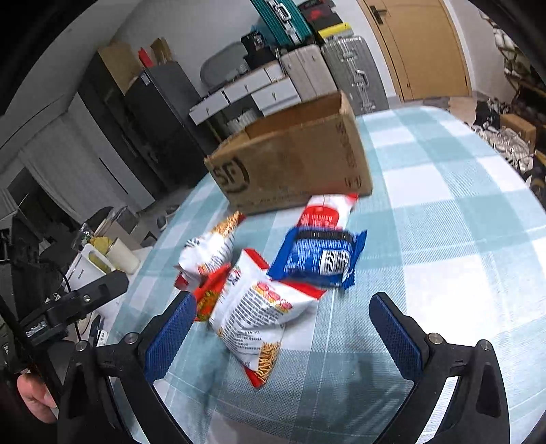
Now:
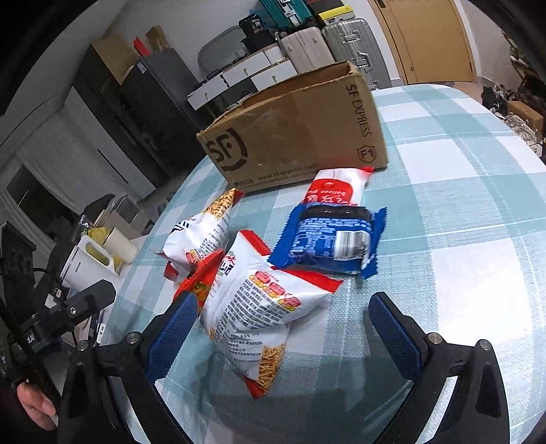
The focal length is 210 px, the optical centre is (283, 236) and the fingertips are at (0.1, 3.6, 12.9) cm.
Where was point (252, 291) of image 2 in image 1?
[255, 297]
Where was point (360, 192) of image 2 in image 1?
[346, 217]
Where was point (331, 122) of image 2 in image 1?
[322, 156]
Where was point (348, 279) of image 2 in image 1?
[333, 290]
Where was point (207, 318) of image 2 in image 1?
[217, 319]
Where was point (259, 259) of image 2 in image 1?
[260, 272]
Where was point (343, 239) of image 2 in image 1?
[327, 257]
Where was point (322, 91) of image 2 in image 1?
[315, 127]
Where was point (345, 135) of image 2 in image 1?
[334, 166]
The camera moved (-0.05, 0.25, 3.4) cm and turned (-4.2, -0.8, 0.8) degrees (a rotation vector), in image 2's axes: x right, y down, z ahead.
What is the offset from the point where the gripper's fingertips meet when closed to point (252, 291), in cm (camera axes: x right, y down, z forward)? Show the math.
Match in image 1: (255, 297)
Lens distortion: too large to triangulate
Depth ≈ 11.3 cm
Right of the camera = (x − centre x) × depth ÷ focal length = (252 − 283) × 11.3 ÷ 210 = -1.7 cm
Down from the camera = (y − centre y) × depth ÷ focal length = (291 − 236) × 11.3 ÷ 210 = 3.0 cm
From the fingertips = (right, down, depth) − fingertips = (-1.7, 3.0, 11.3) − (0.1, 3.6, 12.9) = (-1.8, -0.6, -1.6) cm
Between the fingers? yes
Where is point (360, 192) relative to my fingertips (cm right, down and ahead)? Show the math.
Match in image 1: (346, 217)
Lens distortion: too large to triangulate
Depth ≈ 17.5 cm
Right of the camera ≈ 6.9 cm
Down from the camera ≈ -3.9 cm
From the fingertips = (right, down, depth) − fingertips = (6.9, -3.9, 17.5) − (0.1, 3.6, 12.9) = (6.8, -7.5, 4.6) cm
Between the fingers? no
